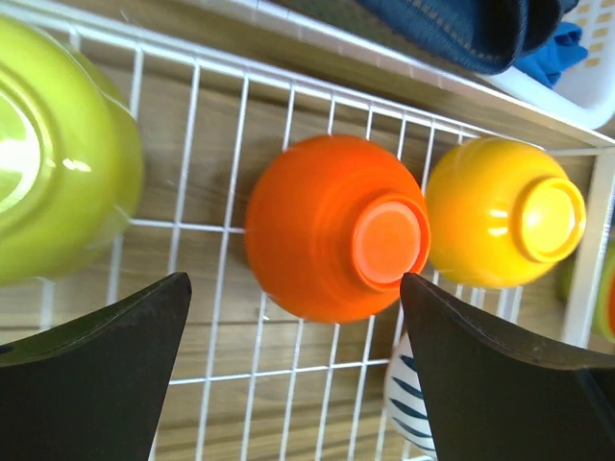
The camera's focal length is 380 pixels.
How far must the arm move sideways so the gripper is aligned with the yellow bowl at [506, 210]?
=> Roughly 124 mm right.
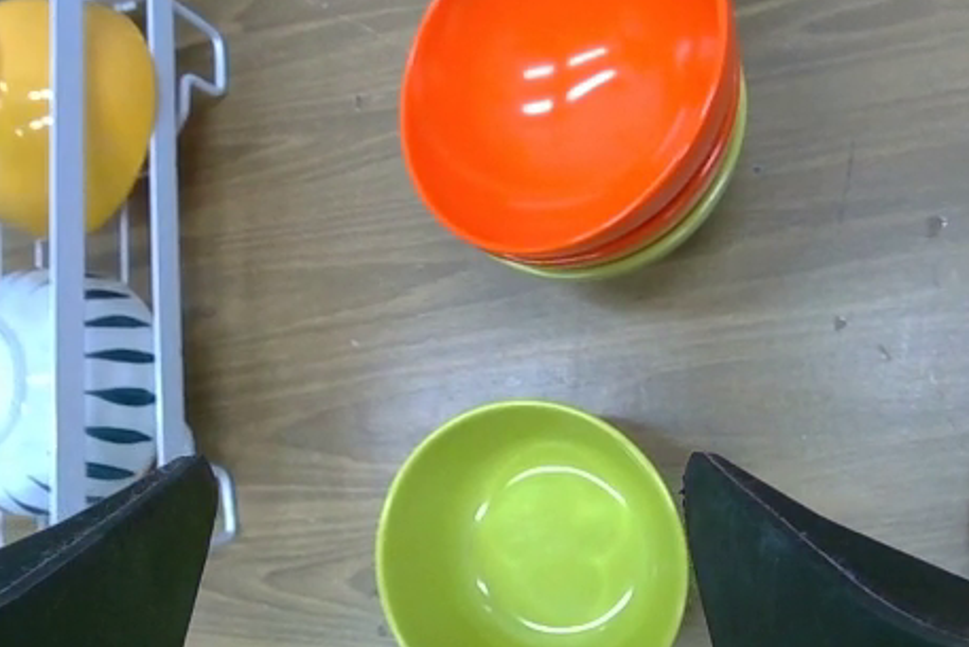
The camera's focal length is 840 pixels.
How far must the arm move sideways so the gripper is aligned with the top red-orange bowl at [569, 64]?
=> Roughly 37 mm right.
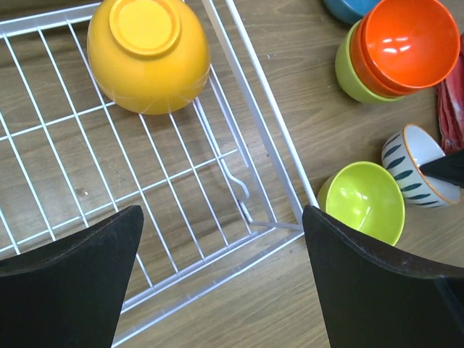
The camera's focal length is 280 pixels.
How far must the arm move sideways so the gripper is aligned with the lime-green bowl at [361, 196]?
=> Roughly 176 mm right.
